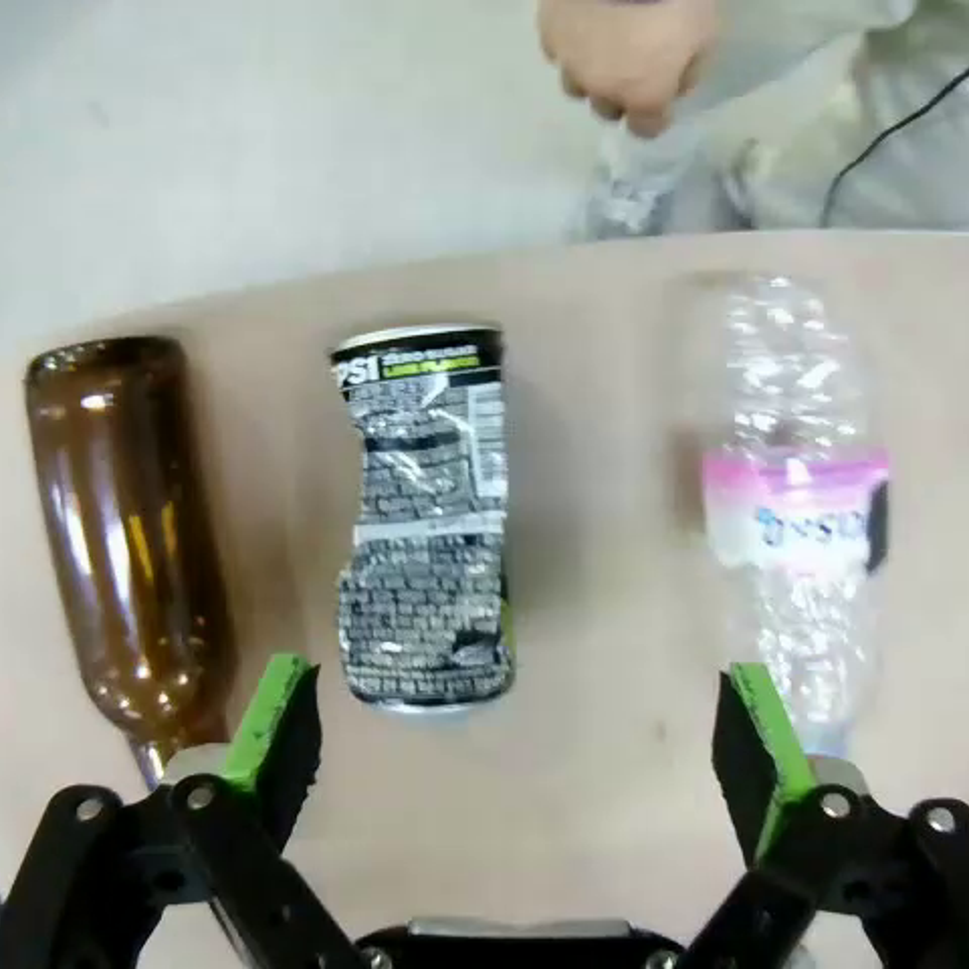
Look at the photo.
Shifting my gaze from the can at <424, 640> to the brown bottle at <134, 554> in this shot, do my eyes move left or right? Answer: left
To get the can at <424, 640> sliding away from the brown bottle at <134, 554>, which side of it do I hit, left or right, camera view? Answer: left
